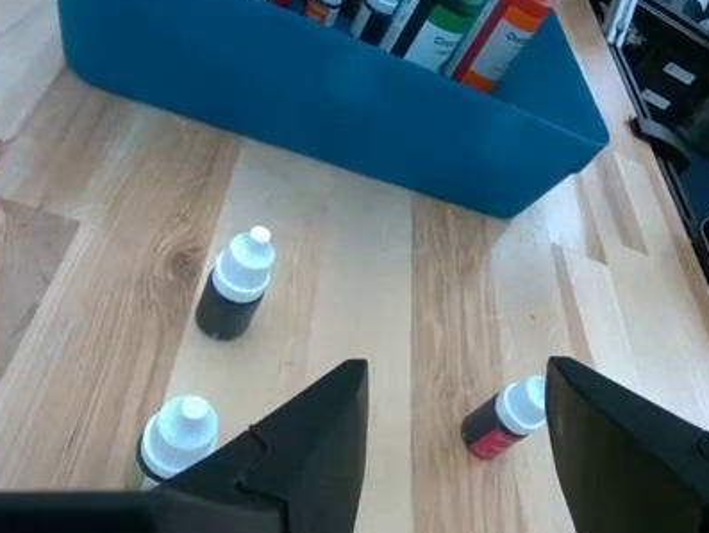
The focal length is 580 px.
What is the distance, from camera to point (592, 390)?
3.35 inches

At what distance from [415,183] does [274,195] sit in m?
0.078

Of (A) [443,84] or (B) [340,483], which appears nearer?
(B) [340,483]

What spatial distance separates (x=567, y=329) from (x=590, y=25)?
1.568 feet

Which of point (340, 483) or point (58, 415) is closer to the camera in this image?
point (340, 483)

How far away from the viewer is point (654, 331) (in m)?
0.326

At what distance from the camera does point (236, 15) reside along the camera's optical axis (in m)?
0.227

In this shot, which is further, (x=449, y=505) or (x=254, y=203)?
(x=254, y=203)

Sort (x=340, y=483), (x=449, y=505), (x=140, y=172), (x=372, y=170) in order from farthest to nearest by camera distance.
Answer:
1. (x=372, y=170)
2. (x=140, y=172)
3. (x=449, y=505)
4. (x=340, y=483)

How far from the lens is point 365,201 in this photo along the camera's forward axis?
0.947 feet

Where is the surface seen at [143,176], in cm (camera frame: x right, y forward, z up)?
(-8.4, 24.2, 3.6)

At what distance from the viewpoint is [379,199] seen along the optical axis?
0.294 metres

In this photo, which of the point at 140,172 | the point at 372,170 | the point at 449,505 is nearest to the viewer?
the point at 449,505

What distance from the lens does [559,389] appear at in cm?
9.2

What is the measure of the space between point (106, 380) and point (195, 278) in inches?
2.00

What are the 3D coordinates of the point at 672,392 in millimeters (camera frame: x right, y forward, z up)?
(174, 299, -69)

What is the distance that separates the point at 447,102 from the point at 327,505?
21.3cm

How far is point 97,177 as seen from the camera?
0.762ft

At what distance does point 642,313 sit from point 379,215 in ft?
0.573

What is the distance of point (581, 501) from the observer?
84 millimetres

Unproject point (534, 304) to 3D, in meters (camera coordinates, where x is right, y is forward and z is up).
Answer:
(0.094, 0.295, -0.020)

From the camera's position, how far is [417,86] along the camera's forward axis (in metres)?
0.250

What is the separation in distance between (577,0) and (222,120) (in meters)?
0.565
